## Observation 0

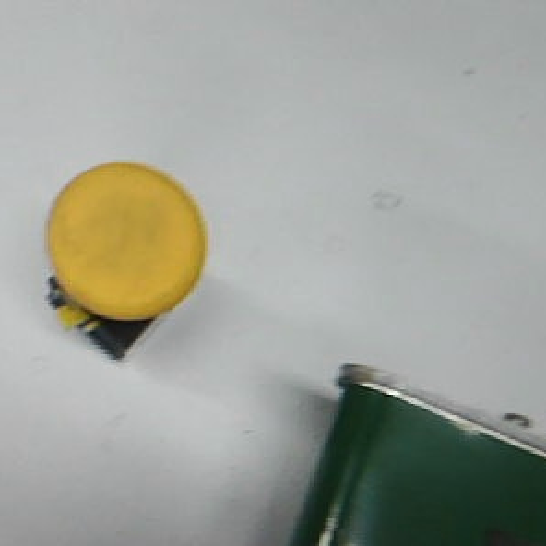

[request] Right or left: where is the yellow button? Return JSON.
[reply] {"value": "left"}
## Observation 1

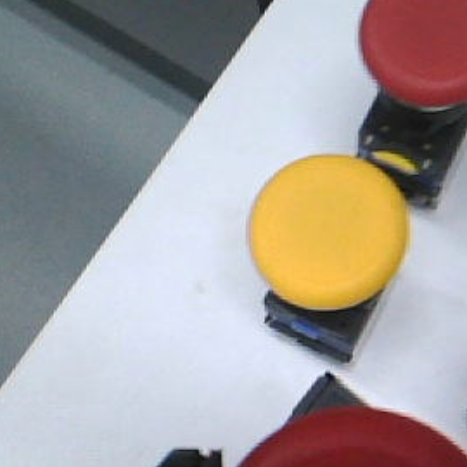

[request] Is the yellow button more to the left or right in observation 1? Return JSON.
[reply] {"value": "right"}
